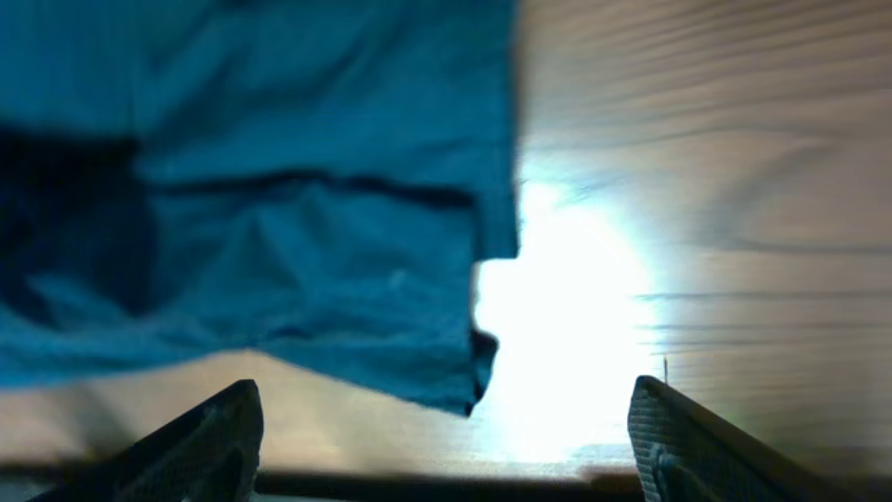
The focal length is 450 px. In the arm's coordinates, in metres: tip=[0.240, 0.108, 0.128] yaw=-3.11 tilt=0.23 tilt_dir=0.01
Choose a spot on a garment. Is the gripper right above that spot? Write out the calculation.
Garment: pixel (258, 144)
Going straight down, the gripper lands at: (508, 204)
Gap right in the image ≈ -0.129 m
Gap up in the image ≈ 0.024 m
Image right, in the arm's axes = (cos(yaw), sin(yaw)) = (cos(-3.11), sin(-3.11)) = (-1.000, -0.032)
Image up, in the arm's axes = (-sin(yaw), cos(yaw)) = (0.032, -1.000)
Move = gap right * image right + gap up * image up = -0.129 * (-1.000, -0.032) + 0.024 * (0.032, -1.000) = (0.130, -0.020) m
New position = tip + move = (0.240, 0.108) + (0.130, -0.020) = (0.370, 0.088) m
Length of the move = sqrt(0.130^2 + (-0.020)^2) = 0.132 m
Lined up (within 0.02 m)? 0.132 >= 0.02, so no
